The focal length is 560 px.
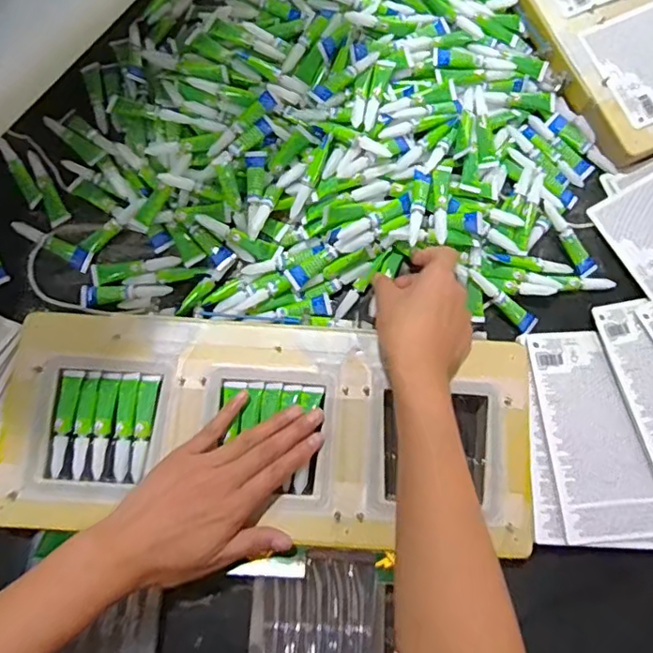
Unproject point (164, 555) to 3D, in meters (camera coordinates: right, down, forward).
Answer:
(-0.111, 0.156, 0.419)

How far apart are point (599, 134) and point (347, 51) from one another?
0.259m

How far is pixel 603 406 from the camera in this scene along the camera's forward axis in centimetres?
48.9

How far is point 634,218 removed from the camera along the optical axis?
0.520 metres

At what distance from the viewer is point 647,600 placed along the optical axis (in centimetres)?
48.1

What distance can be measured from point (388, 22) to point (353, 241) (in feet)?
0.752

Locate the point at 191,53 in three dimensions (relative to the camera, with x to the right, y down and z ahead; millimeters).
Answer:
(-130, -267, 525)

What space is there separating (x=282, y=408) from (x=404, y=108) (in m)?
0.298

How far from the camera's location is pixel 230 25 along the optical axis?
52.1cm

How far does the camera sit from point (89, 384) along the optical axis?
19.00 inches

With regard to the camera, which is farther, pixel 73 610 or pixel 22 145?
pixel 22 145

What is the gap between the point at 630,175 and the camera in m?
0.530

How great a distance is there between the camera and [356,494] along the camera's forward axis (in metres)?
0.468

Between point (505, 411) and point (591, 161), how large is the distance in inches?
10.58

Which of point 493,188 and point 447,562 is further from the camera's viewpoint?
point 493,188

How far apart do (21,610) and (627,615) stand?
449 mm

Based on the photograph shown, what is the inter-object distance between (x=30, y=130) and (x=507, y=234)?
471mm

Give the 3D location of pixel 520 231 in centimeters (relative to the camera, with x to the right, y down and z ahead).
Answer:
(18.0, -9.0, 51.0)

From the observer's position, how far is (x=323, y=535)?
46.3 centimetres

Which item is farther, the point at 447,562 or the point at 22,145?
the point at 22,145

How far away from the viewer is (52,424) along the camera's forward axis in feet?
1.557
